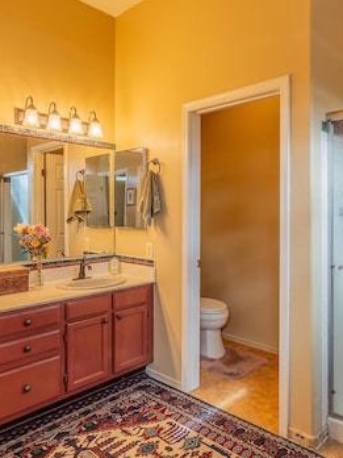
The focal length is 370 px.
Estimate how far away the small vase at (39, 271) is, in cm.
283.4
